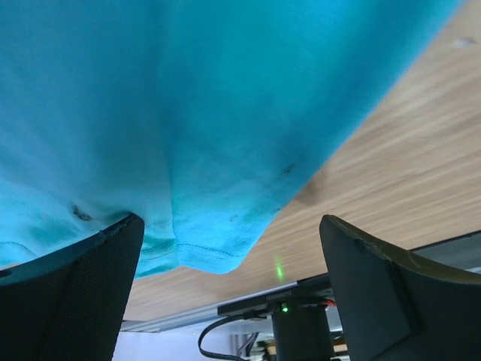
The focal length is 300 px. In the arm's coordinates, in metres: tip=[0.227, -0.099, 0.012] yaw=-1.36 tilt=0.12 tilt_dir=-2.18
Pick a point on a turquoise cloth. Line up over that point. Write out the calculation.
Turquoise cloth: at (188, 114)
Going straight down, the gripper lands at: (234, 215)
Offset right in the picture ≈ -0.013 m
Offset up in the picture ≈ 0.067 m
Picture right, in the arm's axes = (cos(yaw), sin(yaw)) = (cos(-1.36), sin(-1.36)) = (0.209, -0.978)
Picture up, in the arm's axes = (-sin(yaw), cos(yaw)) = (0.978, 0.209)
Move = offset right × picture right + offset up × picture up = -0.013 × (0.209, -0.978) + 0.067 × (0.978, 0.209) = (0.063, 0.027) m
New position = tip + move = (0.227, -0.099) + (0.063, 0.027) = (0.290, -0.072) m
Length of the move = √(0.063² + 0.027²) = 0.069 m
Lined up to begin with (within 0.02 m)? 0.069 ≥ 0.02, so no
